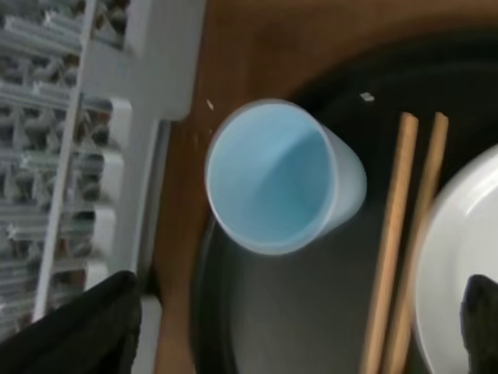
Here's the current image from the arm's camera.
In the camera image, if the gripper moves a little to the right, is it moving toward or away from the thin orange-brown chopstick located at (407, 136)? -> toward
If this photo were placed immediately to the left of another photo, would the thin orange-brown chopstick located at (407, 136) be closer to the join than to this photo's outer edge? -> yes
